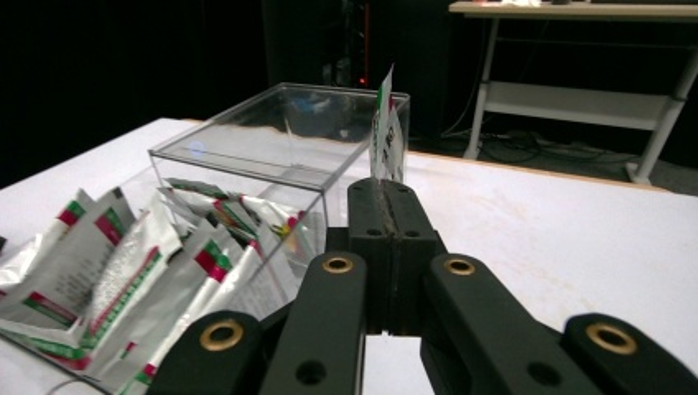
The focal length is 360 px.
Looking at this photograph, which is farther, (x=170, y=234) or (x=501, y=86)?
(x=501, y=86)

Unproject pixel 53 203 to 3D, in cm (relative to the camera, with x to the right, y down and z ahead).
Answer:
(-35.3, 0.7, 42.5)

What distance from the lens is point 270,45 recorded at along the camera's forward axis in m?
1.460

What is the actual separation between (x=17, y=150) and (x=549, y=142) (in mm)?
2255

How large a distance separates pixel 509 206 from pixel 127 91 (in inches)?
49.03

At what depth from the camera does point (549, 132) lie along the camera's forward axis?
78.58 inches

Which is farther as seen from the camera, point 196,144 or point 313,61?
point 313,61

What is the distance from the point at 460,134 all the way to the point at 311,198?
1947 millimetres

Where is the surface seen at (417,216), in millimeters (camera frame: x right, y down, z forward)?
(17, 5, 91)

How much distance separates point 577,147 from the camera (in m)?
1.930

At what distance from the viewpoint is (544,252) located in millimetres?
321

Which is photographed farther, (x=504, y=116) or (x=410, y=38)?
(x=504, y=116)

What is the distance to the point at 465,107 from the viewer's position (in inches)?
76.47

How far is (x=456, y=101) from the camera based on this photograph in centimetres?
191.9

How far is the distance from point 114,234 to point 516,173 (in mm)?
415

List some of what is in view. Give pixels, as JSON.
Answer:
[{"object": "sachet", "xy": [387, 137]}]

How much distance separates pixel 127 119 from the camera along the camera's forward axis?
3.906 ft

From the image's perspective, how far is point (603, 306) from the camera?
27.1cm
